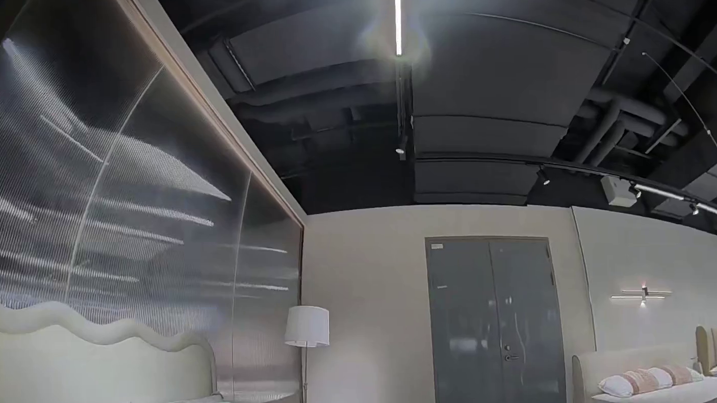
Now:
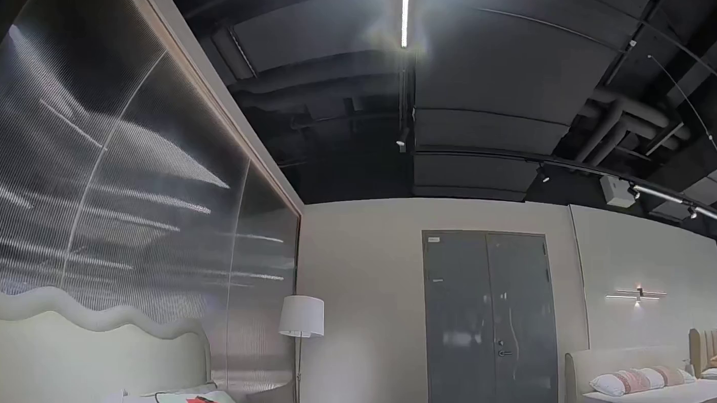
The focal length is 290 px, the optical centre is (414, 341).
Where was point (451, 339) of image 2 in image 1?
[457, 345]
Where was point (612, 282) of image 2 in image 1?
[617, 283]
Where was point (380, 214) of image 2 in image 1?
[383, 223]
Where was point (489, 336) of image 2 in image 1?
[495, 341]
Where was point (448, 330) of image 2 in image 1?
[454, 337]
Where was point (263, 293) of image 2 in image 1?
[268, 304]
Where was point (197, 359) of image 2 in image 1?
[202, 371]
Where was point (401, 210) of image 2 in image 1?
[403, 217]
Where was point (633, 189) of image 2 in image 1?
[634, 188]
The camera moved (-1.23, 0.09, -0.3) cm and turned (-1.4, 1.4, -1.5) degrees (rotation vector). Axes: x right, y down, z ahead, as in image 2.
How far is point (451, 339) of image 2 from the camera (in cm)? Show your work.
Same point in image 1: (457, 345)
Lens distortion: small
With the camera's turn undone = (457, 345) rotated by (1.4, -1.4, 1.5) degrees = (450, 339)
Disparity in x = 450 − 451 = -1 px, too small to triangulate
Estimated depth ≈ 297.7 cm
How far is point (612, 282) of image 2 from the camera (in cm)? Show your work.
Same point in image 1: (617, 283)
Lens distortion: too large to triangulate
Estimated depth ≈ 305.2 cm
